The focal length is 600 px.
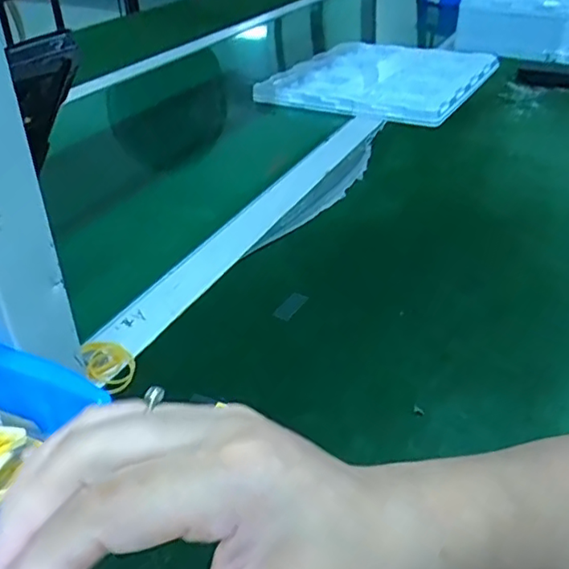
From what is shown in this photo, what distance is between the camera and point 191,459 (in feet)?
0.510

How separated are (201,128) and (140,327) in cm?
147.6

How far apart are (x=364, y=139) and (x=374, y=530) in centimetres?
64.0

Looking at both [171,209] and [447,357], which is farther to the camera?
[171,209]

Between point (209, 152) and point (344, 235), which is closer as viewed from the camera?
point (344, 235)

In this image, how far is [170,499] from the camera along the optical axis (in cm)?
14.8

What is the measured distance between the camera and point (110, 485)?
149mm

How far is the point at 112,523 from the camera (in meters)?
0.146

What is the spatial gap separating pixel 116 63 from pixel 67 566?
1.939m

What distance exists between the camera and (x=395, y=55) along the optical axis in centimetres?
101.5

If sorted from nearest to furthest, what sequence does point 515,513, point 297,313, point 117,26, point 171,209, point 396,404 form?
point 515,513
point 396,404
point 297,313
point 117,26
point 171,209

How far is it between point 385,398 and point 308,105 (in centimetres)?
57.4

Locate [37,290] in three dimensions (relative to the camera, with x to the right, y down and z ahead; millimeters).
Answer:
(-133, 3, 325)

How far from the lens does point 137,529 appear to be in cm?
14.7

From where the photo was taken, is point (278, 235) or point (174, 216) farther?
point (174, 216)

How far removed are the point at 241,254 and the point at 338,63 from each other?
0.580 m

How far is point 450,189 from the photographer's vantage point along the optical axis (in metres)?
0.591

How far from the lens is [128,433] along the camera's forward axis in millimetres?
170

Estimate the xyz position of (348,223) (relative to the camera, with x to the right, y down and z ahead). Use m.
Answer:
(0.063, -0.060, 0.593)

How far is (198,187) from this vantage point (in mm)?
2002

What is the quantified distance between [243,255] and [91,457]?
0.365 metres

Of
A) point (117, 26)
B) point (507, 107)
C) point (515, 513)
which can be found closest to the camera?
point (515, 513)

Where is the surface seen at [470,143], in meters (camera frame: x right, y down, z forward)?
(0.220, -0.167, 0.715)
